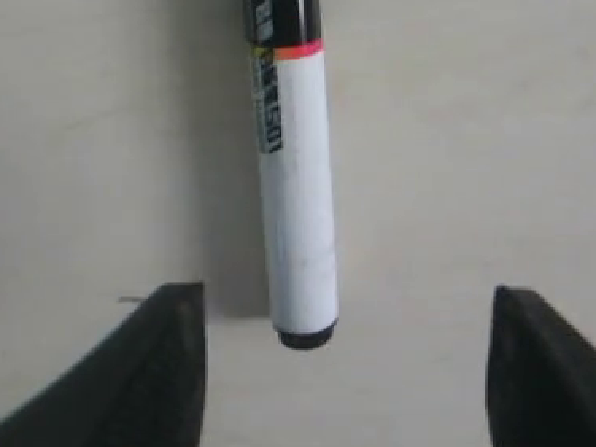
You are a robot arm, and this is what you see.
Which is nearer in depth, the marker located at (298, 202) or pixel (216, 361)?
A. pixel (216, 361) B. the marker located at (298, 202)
B. the marker located at (298, 202)

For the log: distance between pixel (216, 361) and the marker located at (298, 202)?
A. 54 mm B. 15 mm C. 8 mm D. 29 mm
A. 54 mm

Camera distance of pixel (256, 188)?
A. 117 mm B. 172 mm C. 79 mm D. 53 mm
B. 172 mm

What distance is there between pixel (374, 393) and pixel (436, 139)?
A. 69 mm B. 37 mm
A. 69 mm

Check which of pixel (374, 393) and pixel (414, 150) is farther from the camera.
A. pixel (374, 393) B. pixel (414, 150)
A. pixel (374, 393)

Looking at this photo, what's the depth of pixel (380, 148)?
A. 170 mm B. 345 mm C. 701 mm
A. 170 mm

